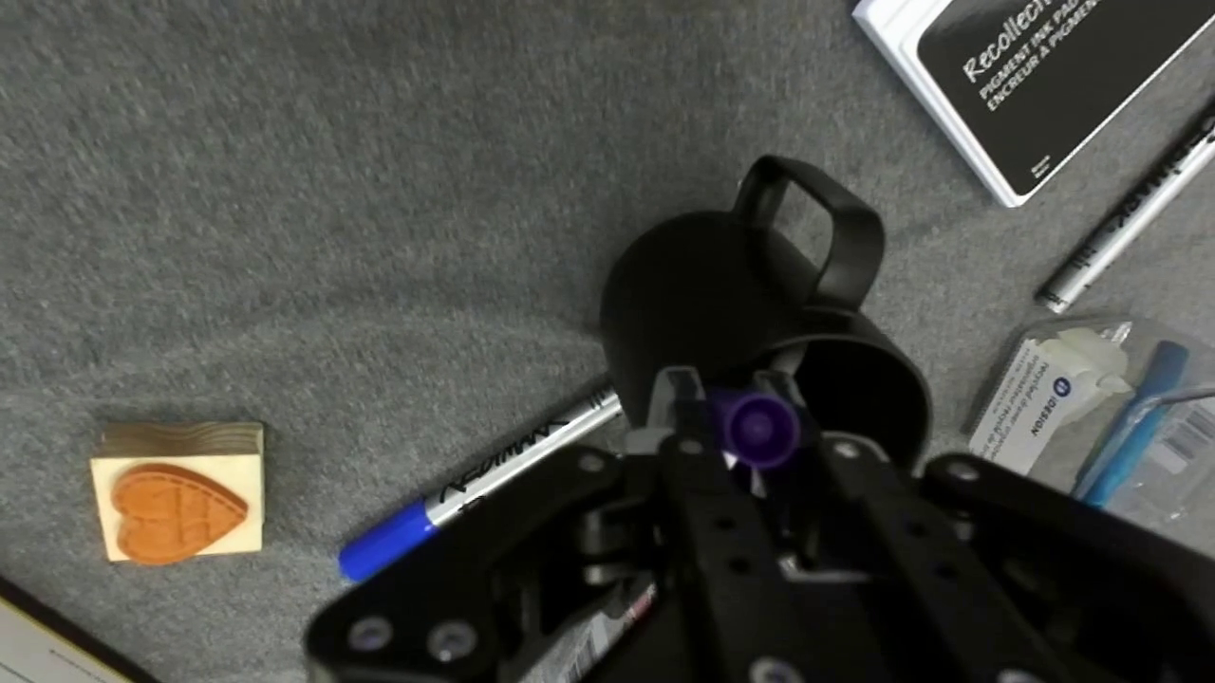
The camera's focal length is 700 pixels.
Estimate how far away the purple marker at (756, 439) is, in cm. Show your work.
Physical size ≈ 1.8 cm
Edges: (754, 389), (758, 468)
Size in pixels = √((758 − 754)² + (468 − 389)²) = 79 px
Depth = focal length × physical size ÷ size in pixels = 700 × 1.8 ÷ 79 = 15.9 cm
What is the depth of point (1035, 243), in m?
0.34
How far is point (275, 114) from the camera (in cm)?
20.9
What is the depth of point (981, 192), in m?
0.31
